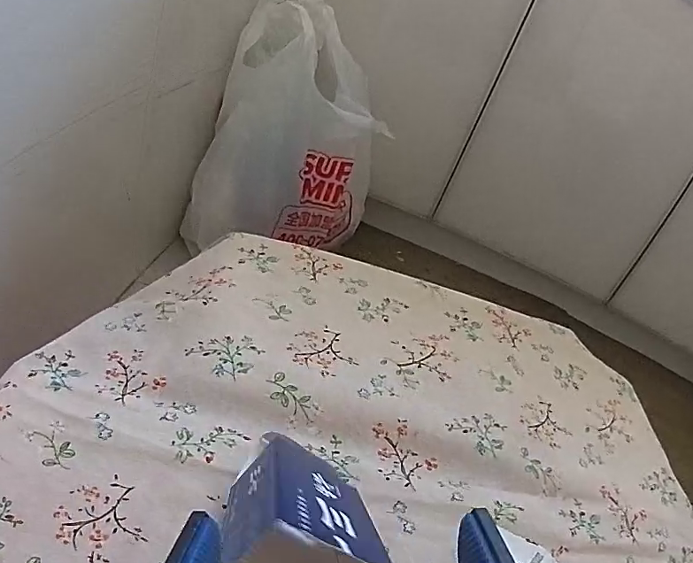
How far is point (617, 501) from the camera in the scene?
0.390m

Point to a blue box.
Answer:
(307,539)

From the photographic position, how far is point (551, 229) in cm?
99.7

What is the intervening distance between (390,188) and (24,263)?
701mm

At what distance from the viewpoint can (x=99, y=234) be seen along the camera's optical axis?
634 millimetres

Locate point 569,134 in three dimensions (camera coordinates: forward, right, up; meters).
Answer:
(0.891, 0.389, 0.274)

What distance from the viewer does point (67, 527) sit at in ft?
0.821

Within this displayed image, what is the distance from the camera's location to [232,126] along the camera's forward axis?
2.622ft

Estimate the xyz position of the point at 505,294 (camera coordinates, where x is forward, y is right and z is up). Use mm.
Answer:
(1079, 323, -19)

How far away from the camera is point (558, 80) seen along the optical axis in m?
0.844

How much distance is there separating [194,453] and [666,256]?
38.62 inches

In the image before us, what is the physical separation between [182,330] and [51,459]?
14.8 centimetres

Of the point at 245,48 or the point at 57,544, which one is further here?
the point at 245,48

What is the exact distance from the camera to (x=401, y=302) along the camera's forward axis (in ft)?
1.667

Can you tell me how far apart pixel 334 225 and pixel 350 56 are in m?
0.285

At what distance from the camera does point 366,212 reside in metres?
1.085

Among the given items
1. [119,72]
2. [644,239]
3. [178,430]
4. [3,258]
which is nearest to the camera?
[178,430]

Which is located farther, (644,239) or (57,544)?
(644,239)
